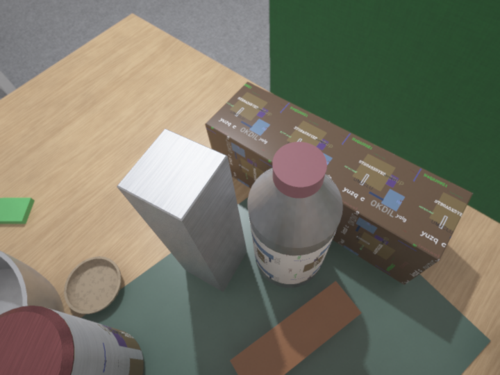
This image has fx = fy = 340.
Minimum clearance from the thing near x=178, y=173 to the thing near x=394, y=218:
0.058 meters
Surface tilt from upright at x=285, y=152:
90 deg
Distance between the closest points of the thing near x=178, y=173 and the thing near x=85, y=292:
0.058 meters
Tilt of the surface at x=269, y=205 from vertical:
31 deg
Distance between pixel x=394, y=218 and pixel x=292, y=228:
0.097 meters
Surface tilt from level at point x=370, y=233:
90 deg
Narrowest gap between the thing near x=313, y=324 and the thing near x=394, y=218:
0.038 meters
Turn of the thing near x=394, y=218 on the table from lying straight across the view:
37 deg
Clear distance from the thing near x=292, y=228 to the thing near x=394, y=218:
0.005 meters
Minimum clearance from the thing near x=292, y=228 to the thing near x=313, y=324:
0.015 meters
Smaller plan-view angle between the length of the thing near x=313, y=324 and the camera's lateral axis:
34 deg
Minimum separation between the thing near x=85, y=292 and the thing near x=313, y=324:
0.118 meters
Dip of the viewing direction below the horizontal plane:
60 deg
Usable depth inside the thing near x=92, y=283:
0.009 meters
